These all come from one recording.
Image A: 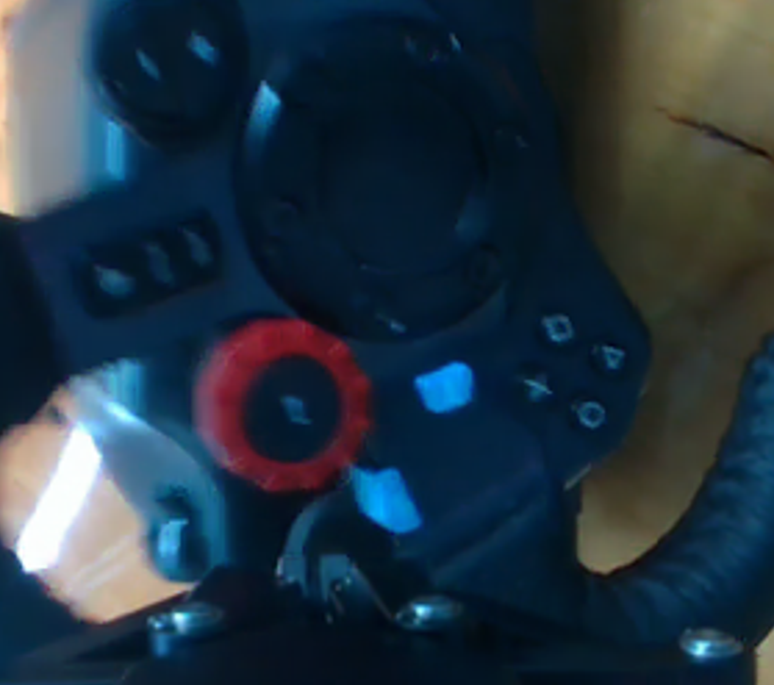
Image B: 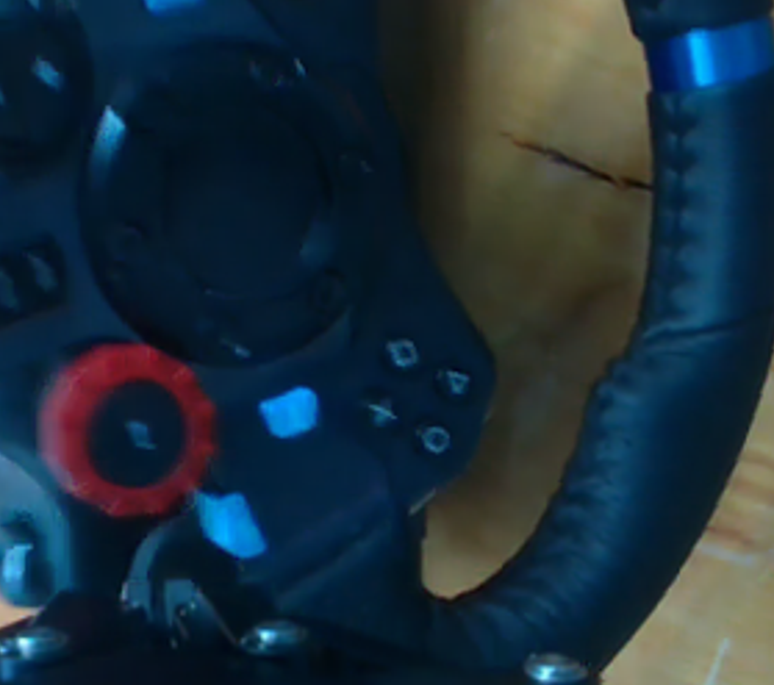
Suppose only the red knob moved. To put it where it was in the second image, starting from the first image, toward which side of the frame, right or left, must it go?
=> left
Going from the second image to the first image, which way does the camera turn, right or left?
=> left
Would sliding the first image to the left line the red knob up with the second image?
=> yes
